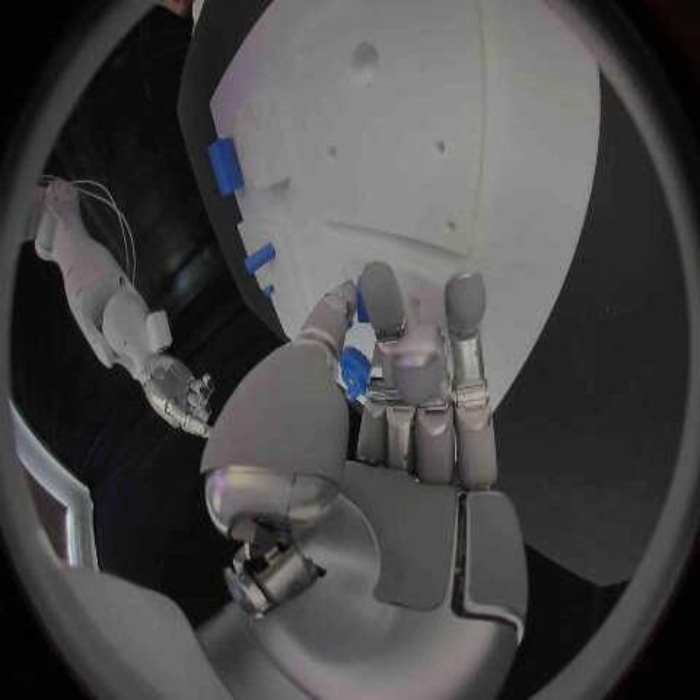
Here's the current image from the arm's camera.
distance camera to the small blue peg at (352, 375) (cm) = 22.6
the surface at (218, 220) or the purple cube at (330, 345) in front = Not in view
the surface at (226, 359) depth (from camera) (cm) = 98.2
Euclidean distance the surface at (330, 165) to the surface at (190, 312) (cm) = 118.5
